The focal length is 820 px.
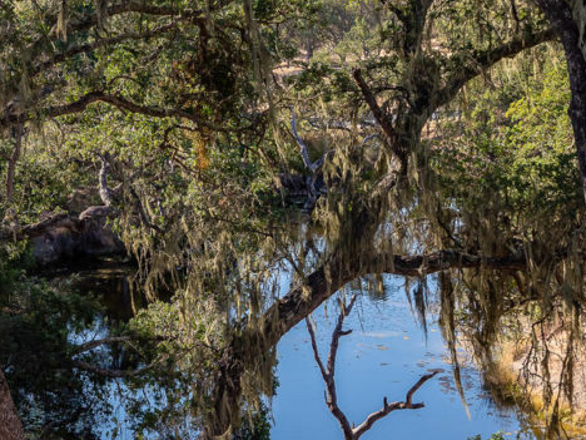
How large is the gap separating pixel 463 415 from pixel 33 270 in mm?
14183

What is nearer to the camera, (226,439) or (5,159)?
(226,439)

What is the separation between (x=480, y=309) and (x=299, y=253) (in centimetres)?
197

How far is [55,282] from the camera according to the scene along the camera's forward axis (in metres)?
16.0

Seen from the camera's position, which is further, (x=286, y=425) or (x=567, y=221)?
(x=286, y=425)

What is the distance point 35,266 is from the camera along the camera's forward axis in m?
25.4

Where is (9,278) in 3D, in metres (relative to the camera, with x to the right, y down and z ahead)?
(-4.89, 1.01, 13.60)

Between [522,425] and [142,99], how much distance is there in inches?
498

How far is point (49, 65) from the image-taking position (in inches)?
307

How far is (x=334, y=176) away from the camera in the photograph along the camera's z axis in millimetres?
8966

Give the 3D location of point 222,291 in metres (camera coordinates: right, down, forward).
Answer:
(-0.79, 0.79, 8.97)

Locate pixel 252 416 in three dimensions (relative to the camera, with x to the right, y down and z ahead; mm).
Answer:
(-440, 2088, 8624)

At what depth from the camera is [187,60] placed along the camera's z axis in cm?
838

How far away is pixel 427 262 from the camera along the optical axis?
341 inches

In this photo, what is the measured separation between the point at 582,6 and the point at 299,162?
12.4 ft

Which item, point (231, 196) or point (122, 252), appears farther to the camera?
point (122, 252)

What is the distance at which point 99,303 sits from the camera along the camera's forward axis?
15849mm

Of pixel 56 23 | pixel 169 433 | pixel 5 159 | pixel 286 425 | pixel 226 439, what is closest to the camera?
pixel 56 23

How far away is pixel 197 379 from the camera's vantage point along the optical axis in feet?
29.6

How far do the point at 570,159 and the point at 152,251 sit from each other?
4.29 metres

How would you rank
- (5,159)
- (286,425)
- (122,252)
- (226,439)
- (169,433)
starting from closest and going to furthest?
(226,439)
(5,159)
(169,433)
(286,425)
(122,252)

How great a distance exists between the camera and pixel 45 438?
45.4ft

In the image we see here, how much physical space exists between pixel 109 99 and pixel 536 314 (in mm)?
4953
